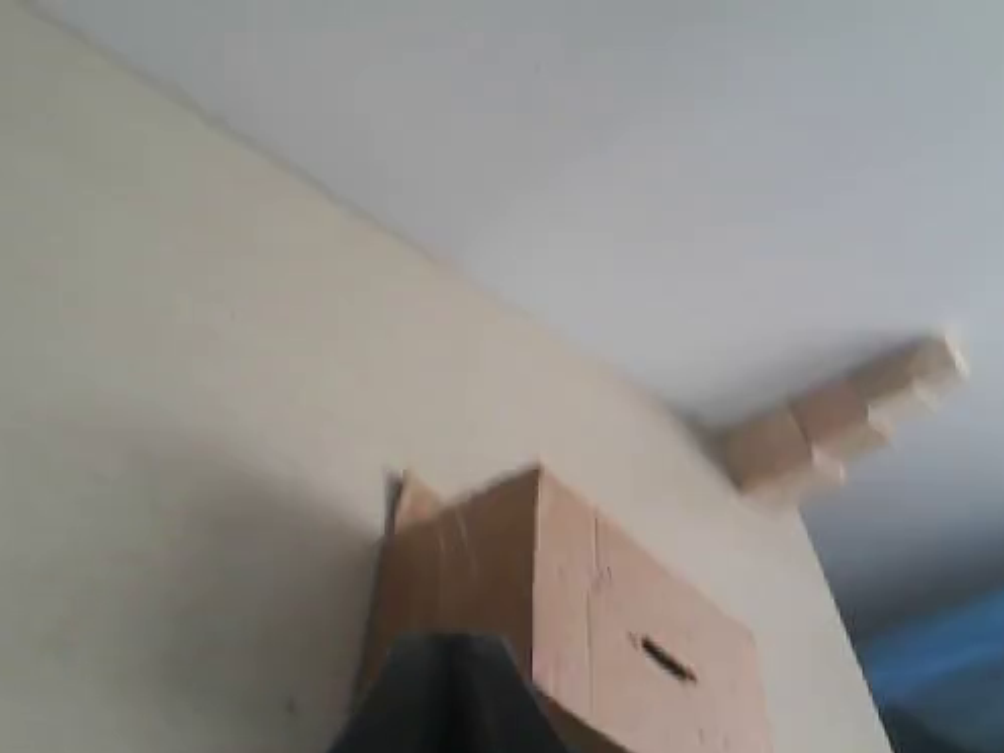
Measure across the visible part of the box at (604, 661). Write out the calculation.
Real span ≈ 22.4 cm
Opposite edges: (387, 542), (770, 752)
Span in pixels = √((770 − 387)² + (752 − 542)²) = 437 px
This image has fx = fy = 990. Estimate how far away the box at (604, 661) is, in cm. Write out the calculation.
Depth = focal length × real span ÷ span in pixels = 990 × 22.4 ÷ 437 = 50.7 cm
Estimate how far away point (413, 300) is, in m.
0.689
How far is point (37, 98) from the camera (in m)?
0.509
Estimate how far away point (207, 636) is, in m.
0.419
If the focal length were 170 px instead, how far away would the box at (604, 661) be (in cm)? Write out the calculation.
Depth = focal length × real span ÷ span in pixels = 170 × 22.4 ÷ 437 = 8.7 cm
